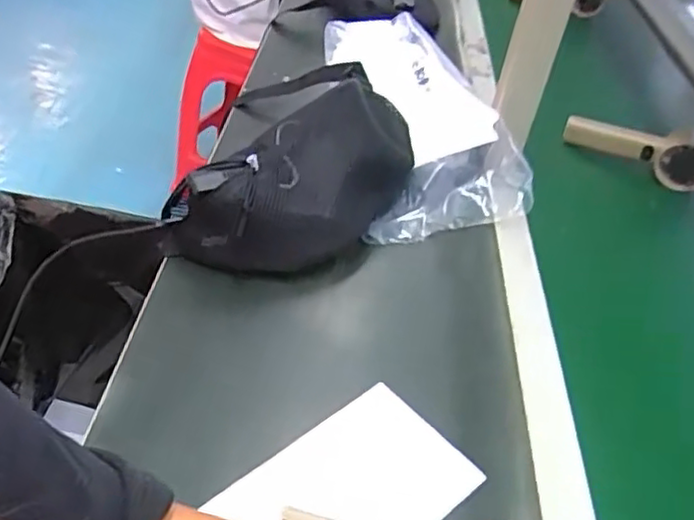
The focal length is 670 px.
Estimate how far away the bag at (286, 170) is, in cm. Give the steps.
Edge pixels: (180, 183), (407, 181)
True size: about 22.2 cm
Size in pixels = sqrt((407 - 180)^2 + (183 - 181)^2) = 227 px
Distance from the camera = focal length * true size / size in pixels = 670 * 22.2 / 227 = 65.5 cm
